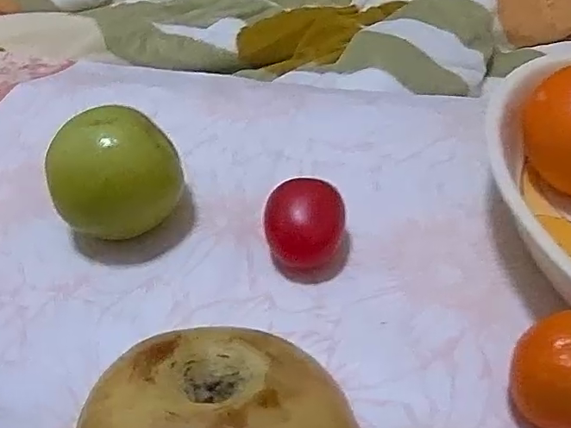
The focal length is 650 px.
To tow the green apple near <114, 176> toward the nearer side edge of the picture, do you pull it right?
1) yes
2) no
2
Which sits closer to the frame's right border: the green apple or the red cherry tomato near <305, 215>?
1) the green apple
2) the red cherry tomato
2
